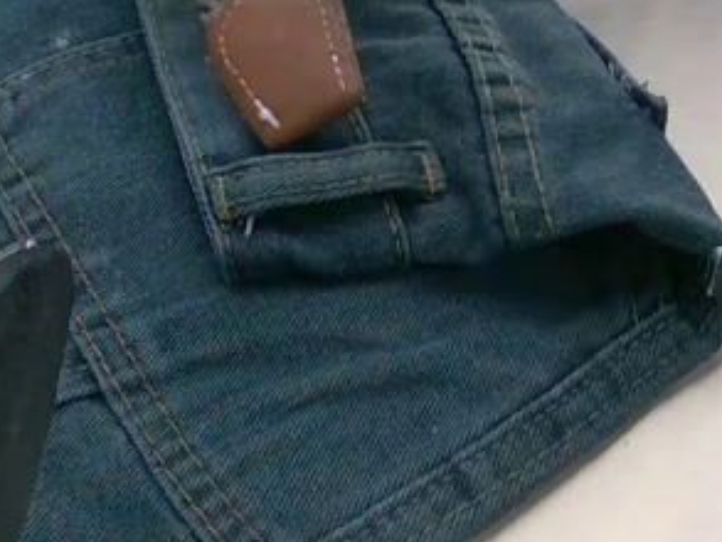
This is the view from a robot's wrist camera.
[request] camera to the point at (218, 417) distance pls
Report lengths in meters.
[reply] Around 0.220 meters.
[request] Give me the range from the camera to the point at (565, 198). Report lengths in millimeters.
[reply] Around 242 millimeters.
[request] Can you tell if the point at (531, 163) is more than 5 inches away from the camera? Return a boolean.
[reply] True
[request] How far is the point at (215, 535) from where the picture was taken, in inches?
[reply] Around 8.1 inches.
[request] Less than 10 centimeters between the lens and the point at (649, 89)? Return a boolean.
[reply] False
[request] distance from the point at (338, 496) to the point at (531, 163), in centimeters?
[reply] Around 9.5 centimeters.
